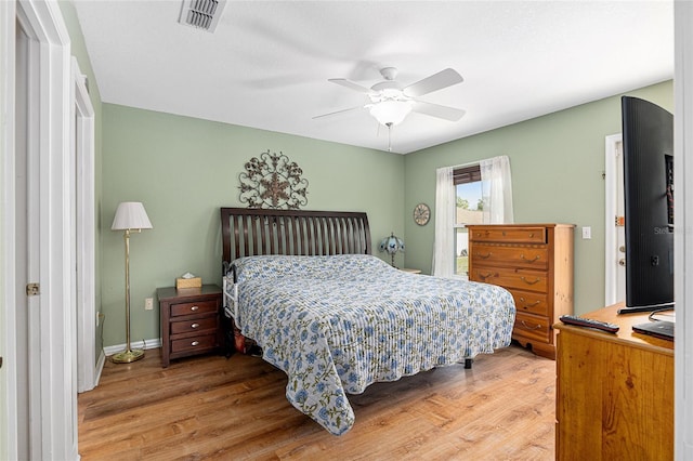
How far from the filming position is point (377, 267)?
13.8 feet

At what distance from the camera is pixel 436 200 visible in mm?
5059

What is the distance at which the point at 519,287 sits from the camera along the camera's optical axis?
366cm

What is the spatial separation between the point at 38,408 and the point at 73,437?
1.05 ft

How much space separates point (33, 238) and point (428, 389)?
2584 mm

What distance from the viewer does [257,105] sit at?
140 inches

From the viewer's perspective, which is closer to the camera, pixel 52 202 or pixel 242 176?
pixel 52 202

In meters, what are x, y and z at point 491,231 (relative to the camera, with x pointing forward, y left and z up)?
(3.90, -1.58, -0.01)

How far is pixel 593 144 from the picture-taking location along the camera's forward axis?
3.45 m

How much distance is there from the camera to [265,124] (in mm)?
4168

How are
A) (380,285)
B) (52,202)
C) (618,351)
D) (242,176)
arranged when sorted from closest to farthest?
(618,351) → (52,202) → (380,285) → (242,176)

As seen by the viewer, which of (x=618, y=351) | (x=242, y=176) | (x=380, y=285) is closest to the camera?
(x=618, y=351)

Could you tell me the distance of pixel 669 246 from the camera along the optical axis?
1080 millimetres

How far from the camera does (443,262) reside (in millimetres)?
4965

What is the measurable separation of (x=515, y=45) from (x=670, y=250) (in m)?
1.88

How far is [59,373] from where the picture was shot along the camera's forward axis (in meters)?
1.57

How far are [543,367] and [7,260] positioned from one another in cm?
361

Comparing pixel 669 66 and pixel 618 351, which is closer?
pixel 618 351

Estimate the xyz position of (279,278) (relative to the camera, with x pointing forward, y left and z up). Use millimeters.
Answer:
(3559, 666, -482)

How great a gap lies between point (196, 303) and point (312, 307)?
1625 mm

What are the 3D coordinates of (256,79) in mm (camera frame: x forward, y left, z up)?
(2959, 751, 1255)

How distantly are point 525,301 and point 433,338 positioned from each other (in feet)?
5.33

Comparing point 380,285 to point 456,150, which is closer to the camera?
point 380,285
